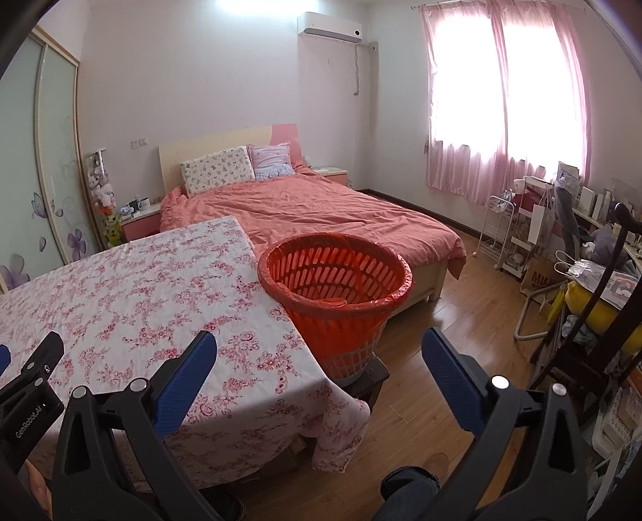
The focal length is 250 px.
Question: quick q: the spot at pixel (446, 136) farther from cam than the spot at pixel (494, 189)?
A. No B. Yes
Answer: B

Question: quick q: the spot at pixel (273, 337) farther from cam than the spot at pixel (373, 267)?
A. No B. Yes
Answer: A

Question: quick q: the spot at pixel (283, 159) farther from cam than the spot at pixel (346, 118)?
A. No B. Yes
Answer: A

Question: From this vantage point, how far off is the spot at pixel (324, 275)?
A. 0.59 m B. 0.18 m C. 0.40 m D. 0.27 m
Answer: A

